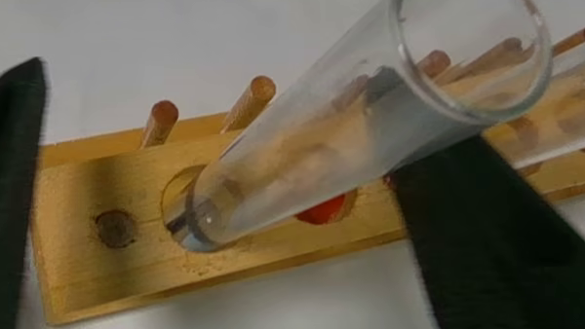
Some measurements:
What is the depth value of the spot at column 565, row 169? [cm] Looks like 20.8 centimetres.
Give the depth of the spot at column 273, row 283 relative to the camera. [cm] About 24.9 centimetres.
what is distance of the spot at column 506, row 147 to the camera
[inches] About 7.9 inches.
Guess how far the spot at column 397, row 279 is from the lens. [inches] Its depth is about 10.5 inches.
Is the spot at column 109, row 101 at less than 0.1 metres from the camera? No.
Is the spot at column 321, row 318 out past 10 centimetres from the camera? Yes.
